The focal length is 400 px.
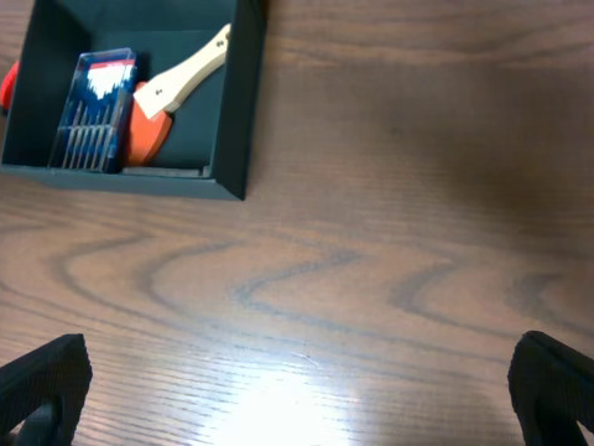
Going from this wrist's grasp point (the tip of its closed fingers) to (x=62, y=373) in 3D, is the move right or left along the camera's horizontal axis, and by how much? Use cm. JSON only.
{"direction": "left", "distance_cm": 4.4}

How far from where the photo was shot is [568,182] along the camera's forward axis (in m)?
0.339

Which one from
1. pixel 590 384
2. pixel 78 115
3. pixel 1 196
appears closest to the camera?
pixel 590 384

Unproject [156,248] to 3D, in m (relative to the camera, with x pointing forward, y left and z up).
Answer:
(0.376, 0.134, -0.024)

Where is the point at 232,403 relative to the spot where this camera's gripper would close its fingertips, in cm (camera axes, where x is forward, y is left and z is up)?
(24.7, 5.1, -12.0)

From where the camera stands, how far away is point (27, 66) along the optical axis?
1.131ft

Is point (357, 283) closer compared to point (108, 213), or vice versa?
point (357, 283)

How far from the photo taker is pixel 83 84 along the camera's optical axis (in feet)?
1.288

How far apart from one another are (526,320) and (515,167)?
0.411ft

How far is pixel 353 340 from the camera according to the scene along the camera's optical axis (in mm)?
338

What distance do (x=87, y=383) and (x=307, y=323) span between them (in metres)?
0.264

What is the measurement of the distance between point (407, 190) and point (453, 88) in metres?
0.103

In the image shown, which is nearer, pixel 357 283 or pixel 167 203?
pixel 357 283

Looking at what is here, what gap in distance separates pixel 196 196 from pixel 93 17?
0.722 ft

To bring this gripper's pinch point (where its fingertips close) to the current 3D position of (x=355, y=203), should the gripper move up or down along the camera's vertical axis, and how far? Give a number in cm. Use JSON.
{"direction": "up", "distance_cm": 5.1}

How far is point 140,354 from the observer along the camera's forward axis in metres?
0.360

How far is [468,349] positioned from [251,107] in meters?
0.281

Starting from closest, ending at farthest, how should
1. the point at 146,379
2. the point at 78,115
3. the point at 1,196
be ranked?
the point at 146,379 < the point at 78,115 < the point at 1,196

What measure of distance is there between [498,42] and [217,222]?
0.992 ft

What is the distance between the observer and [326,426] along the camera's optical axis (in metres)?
0.329

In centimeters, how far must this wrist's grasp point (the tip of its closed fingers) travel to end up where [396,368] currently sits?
26.3

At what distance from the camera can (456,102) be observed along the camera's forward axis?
36.3 centimetres

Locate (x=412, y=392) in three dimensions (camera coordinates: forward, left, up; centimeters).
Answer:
(32.5, -9.2, -13.5)

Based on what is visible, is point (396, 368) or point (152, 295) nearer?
point (396, 368)

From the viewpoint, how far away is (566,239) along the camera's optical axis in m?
0.331

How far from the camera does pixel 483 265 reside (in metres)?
0.335

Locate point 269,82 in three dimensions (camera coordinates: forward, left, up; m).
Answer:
(0.391, 0.028, 0.137)
